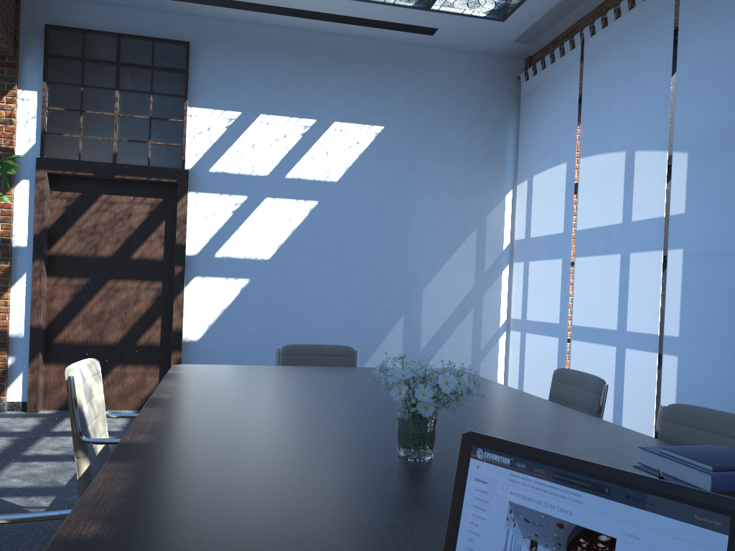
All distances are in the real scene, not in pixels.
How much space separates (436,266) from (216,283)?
2371mm

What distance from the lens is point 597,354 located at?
17.8ft

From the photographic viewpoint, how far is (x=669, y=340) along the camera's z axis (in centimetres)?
456

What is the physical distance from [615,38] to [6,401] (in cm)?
643

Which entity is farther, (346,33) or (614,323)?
(346,33)

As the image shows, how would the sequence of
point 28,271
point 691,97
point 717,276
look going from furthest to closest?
point 28,271 → point 691,97 → point 717,276

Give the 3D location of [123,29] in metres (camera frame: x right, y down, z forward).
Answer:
(-2.40, -2.67, 6.26)

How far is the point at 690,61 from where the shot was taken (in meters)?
4.46

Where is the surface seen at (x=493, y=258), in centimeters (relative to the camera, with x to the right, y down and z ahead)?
(142, -48, 715)

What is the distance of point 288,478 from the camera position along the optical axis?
1595mm

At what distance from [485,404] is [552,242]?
12.5 ft

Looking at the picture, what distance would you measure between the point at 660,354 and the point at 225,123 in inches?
184

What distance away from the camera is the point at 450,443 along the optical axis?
206 cm

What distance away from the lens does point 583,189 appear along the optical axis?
5.75 m

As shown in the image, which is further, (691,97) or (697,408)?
(691,97)

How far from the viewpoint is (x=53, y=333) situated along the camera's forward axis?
245 inches

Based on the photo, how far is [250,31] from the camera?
652 centimetres

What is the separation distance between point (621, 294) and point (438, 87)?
10.5ft

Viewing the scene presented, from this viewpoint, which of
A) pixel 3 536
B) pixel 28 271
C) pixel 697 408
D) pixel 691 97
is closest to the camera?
pixel 697 408

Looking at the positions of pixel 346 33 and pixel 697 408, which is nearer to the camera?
pixel 697 408

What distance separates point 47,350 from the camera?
6.22 meters

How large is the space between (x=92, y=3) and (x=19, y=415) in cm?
401

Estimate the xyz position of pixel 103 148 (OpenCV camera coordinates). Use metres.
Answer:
(-2.58, -1.48, 6.20)
